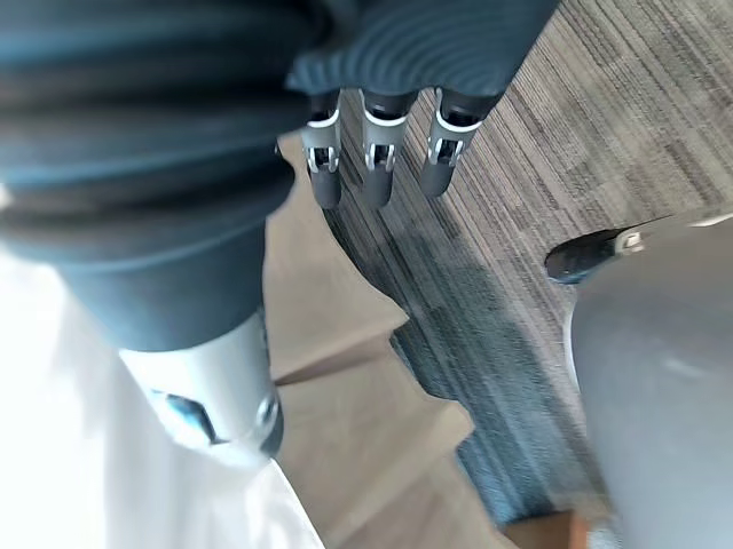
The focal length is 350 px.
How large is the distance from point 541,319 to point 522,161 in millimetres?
282

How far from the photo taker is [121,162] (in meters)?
0.04

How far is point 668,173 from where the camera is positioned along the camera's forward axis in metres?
0.51

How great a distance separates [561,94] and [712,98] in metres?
0.20

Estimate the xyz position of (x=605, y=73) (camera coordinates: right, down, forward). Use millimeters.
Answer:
(385, -333, 532)

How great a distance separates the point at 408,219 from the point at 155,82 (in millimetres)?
715

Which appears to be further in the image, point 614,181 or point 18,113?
point 614,181

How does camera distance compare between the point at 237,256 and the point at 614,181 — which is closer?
the point at 237,256

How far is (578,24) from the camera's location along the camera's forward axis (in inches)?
21.41

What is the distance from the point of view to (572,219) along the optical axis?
57.7 centimetres

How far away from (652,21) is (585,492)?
76.7 cm

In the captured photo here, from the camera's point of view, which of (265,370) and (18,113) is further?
(265,370)

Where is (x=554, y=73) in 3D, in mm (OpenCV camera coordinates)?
(326, -354, 569)

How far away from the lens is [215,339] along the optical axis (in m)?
0.07

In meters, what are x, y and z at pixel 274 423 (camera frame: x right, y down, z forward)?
(-0.022, 0.035, 0.090)

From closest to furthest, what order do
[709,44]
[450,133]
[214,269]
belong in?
1. [214,269]
2. [450,133]
3. [709,44]

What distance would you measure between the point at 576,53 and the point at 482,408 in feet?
2.11

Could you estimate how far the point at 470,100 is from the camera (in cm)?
10.1

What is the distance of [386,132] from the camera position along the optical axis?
143 mm

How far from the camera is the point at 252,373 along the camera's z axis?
0.08m

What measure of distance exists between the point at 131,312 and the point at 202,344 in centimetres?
1.3

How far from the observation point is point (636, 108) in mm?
519

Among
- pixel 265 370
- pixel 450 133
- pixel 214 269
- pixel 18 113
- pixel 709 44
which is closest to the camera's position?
pixel 18 113
